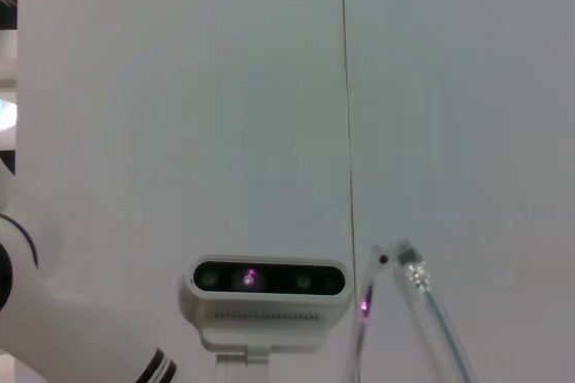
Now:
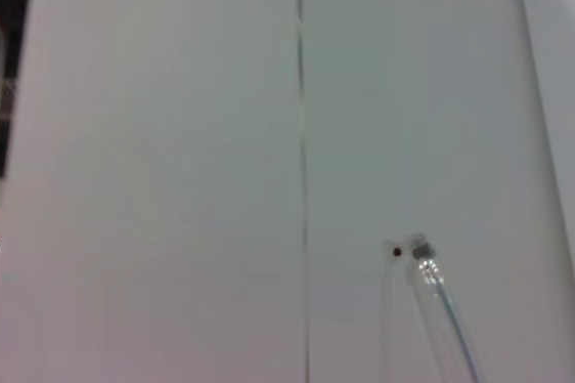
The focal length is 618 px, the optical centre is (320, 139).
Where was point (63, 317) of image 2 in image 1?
[101, 149]
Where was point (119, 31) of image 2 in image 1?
out of view
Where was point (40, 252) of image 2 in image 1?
[68, 83]
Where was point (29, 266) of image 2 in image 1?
[58, 98]
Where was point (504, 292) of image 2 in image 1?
[572, 112]
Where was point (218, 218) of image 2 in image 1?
[252, 43]
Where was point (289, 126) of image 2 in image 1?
out of view
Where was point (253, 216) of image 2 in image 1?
[290, 40]
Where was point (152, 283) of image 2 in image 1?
[189, 113]
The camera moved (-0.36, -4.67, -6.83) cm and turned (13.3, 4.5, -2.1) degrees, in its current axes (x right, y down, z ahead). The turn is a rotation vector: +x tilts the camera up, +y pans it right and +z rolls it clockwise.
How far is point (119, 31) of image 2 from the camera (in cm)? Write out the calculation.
In image 1: out of view, so can't triangulate
Depth by eye ≈ 80.2 cm
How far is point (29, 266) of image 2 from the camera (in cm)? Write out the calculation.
In image 1: (58, 98)
Lens distortion: small
Without the rotation = (58, 98) rotated by (-13.3, -4.5, 2.1) degrees = (-5, 233)
Shift in x = -5 - 29 = -34 px
Pixels from centre = -5 - 320 = -325 px
Depth = (focal length · move right - pixels from centre · move ahead) / shift = (618 · (-0.36) - (-325) · (-6.83)) / (-34) = (-222.48 - 2219.75) / (-34) = -2442.23 / (-34) = 71.8 cm
